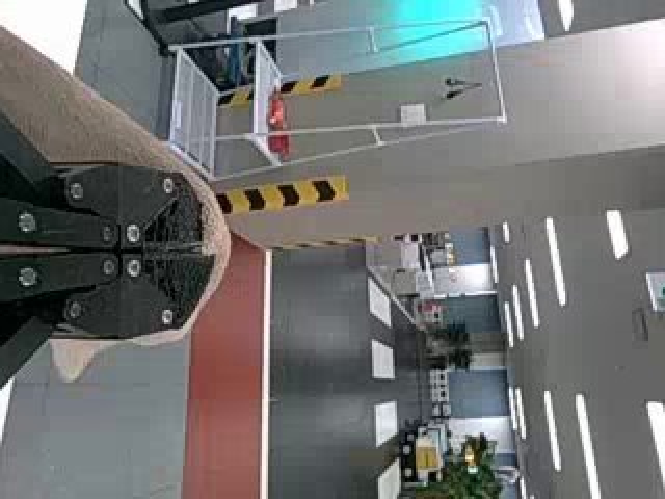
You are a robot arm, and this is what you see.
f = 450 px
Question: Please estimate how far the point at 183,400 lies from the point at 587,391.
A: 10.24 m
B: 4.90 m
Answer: B

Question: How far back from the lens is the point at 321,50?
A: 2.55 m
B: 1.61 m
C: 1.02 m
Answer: A

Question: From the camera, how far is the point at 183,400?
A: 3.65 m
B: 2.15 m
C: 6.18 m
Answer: B

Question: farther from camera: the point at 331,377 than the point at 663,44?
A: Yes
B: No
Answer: A

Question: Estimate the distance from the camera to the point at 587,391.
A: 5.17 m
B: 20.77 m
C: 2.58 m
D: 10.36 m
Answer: A

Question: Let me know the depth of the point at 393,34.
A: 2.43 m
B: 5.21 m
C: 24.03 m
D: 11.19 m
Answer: A

